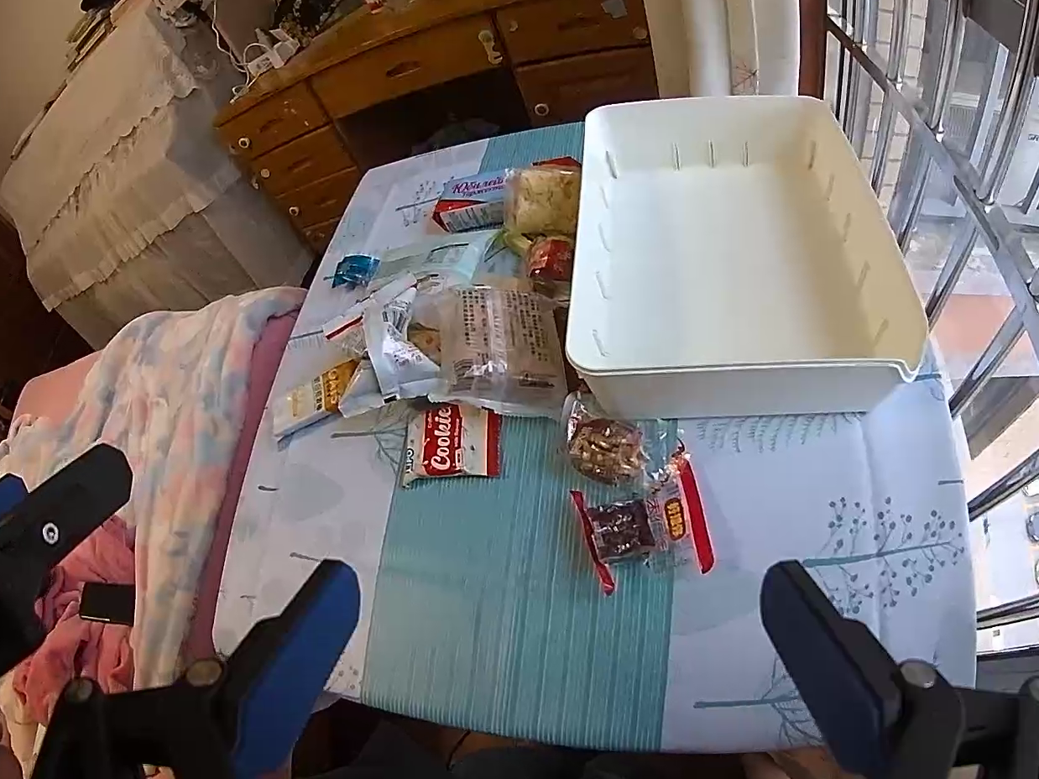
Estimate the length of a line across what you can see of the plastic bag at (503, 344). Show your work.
Physical size ≈ 10.1 cm
Edges: (503, 287), (503, 413)
Size in the image = 413 − 287 = 126 px
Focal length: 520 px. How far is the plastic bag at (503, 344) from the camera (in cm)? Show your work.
Depth = focal length × physical size ÷ size in the image = 520 × 10.1 ÷ 126 = 41.7 cm
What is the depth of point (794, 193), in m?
0.453
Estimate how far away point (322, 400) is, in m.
0.459
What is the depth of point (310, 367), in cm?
51.2
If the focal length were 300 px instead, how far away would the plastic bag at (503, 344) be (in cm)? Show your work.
Depth = focal length × physical size ÷ size in the image = 300 × 10.1 ÷ 126 = 24.0 cm
